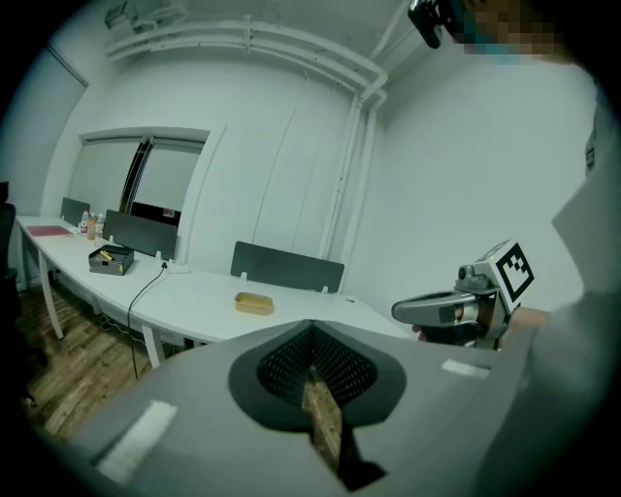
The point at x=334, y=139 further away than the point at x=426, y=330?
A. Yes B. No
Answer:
A.
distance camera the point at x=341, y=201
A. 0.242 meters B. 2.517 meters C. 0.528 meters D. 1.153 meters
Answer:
D.
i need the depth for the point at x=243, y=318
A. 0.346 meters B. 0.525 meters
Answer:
B.
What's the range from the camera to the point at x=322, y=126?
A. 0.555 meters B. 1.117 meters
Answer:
B.
